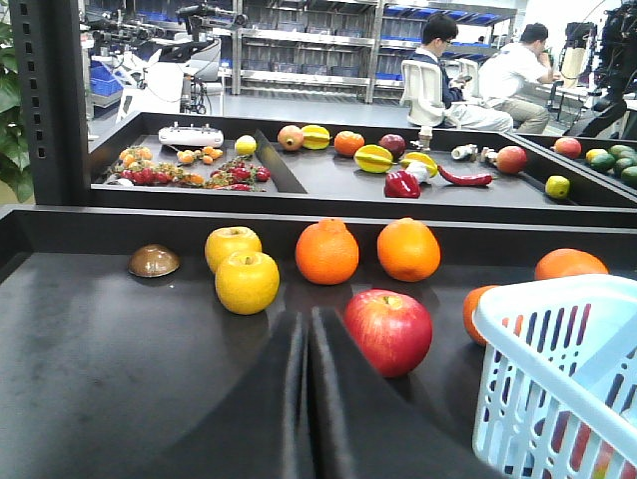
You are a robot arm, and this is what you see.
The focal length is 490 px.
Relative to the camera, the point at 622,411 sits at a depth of 49 cm.
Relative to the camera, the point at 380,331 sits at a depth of 52 cm.
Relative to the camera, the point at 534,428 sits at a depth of 39 cm.
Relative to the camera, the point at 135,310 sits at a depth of 62 cm.
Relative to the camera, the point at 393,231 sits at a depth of 75 cm.
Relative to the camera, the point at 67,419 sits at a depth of 45 cm.
